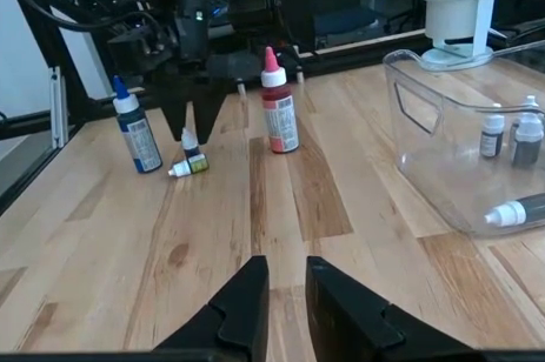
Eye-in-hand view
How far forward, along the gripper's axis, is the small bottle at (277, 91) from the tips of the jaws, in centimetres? about 35 cm
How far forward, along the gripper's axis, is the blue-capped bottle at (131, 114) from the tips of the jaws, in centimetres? about 37 cm
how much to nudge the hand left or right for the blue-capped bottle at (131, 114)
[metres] 0.15 m left
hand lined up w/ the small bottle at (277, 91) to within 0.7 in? no
